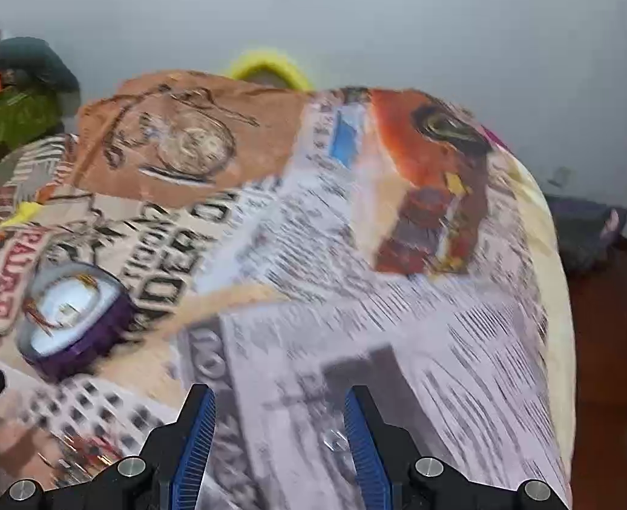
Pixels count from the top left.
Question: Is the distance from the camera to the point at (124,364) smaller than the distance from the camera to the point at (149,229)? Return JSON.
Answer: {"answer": true}

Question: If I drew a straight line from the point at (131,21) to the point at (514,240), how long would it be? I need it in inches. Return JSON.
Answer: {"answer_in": 59.6}

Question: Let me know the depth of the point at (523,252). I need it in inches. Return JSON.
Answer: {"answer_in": 16.5}

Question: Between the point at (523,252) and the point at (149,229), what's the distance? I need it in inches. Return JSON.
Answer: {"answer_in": 16.9}

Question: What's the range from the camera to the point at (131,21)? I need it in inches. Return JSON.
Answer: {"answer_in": 45.5}

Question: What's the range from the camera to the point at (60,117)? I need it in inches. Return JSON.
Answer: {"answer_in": 57.1}

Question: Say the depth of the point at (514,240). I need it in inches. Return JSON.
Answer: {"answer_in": 17.0}

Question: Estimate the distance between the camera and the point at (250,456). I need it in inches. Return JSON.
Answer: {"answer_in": 7.2}

